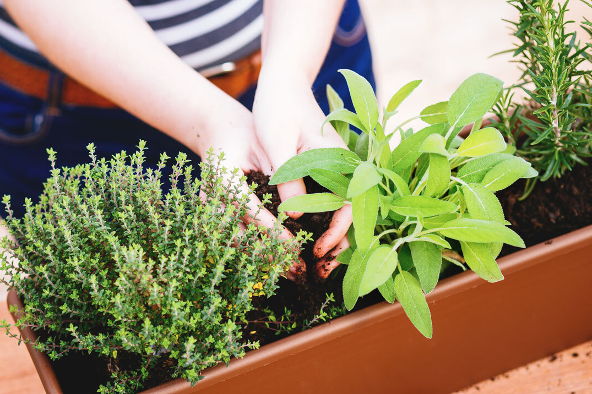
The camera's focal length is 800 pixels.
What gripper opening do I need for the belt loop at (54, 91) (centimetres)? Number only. 1.4
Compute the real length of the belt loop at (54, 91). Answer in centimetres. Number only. 4.8
